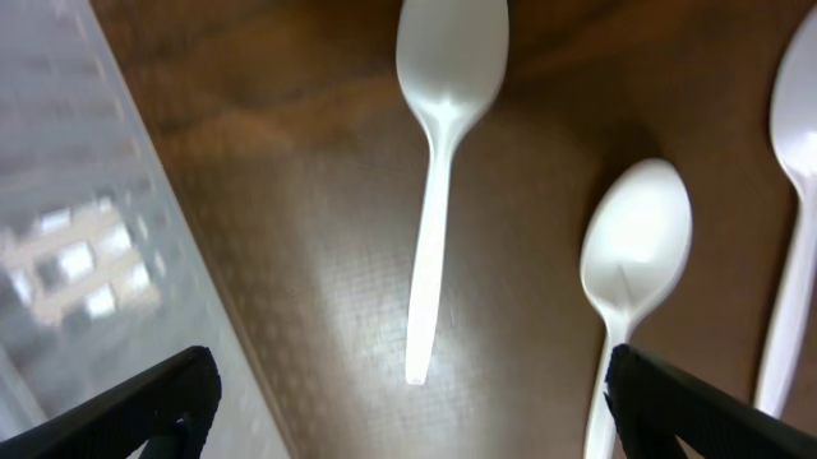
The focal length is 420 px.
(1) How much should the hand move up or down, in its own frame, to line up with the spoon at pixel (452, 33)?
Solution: up: 2.9 in
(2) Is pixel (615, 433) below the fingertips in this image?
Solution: yes
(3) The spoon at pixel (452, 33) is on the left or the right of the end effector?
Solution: right
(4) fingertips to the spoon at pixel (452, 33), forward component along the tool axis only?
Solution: 3.2 in
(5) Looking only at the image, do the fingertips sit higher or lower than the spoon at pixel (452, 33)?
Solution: lower
